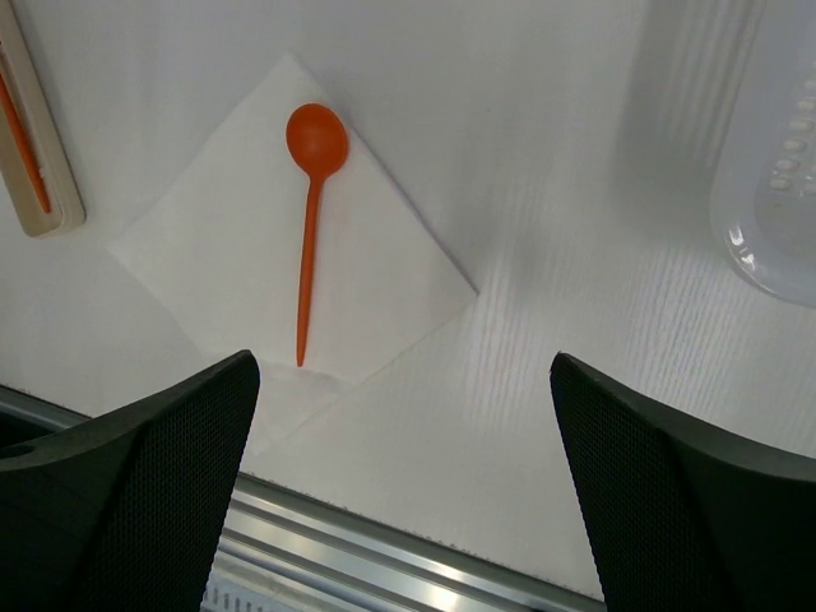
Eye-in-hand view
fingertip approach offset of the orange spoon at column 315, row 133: 19.2 cm
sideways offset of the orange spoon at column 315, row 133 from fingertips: left by 5.5 cm
